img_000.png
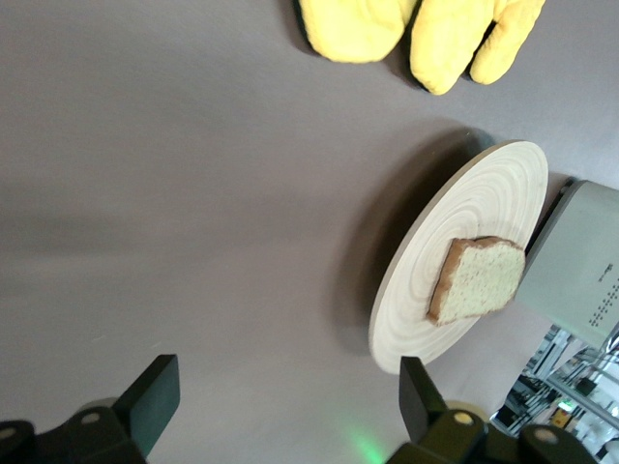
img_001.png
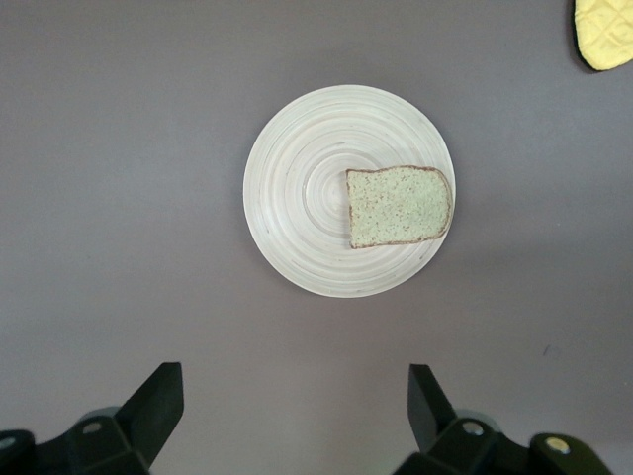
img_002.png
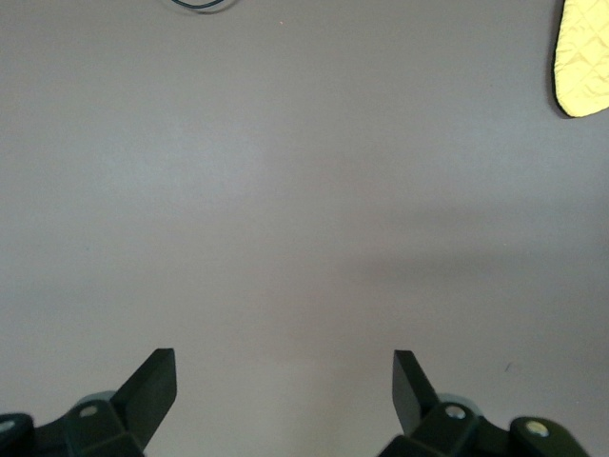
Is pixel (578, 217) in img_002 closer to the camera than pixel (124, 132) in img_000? no
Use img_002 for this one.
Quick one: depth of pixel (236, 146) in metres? approximately 0.592 m
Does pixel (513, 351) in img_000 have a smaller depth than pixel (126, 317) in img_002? no
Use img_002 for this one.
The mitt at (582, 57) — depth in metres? approximately 0.552 m
